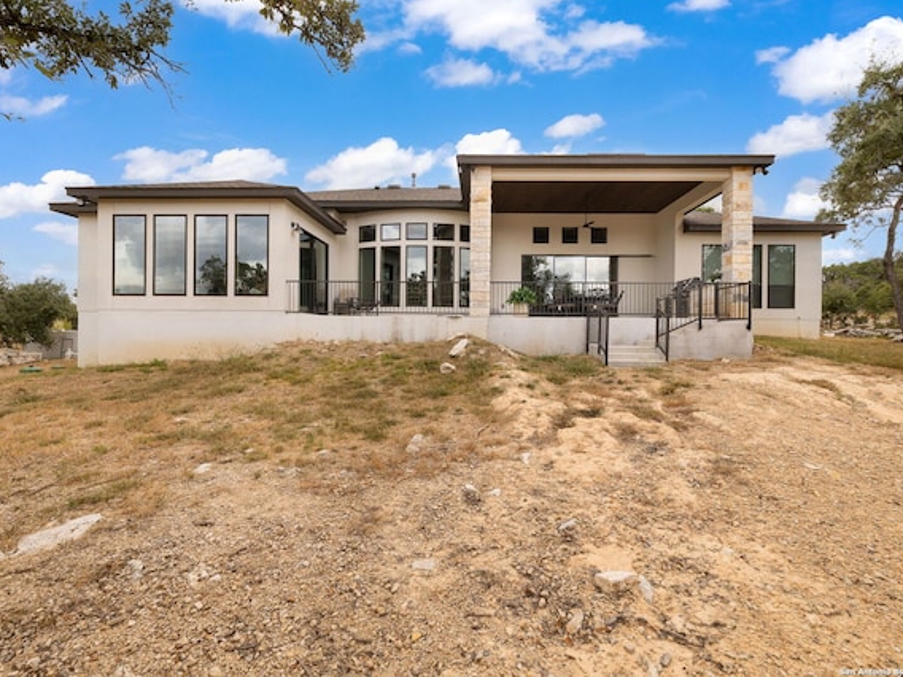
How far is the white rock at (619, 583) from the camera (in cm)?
294.1
